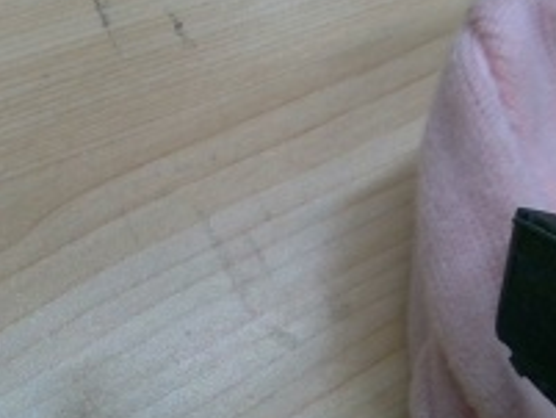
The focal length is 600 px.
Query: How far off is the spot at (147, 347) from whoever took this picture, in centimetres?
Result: Roughly 14.6 cm.
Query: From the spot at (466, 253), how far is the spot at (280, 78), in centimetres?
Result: approx 9.3 cm
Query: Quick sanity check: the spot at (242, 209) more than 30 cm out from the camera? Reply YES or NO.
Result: NO
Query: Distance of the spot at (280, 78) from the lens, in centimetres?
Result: I'd estimate 18.8 cm.
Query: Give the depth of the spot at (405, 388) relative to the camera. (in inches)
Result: Around 6.0 in.
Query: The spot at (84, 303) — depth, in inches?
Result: That's 5.8 in.
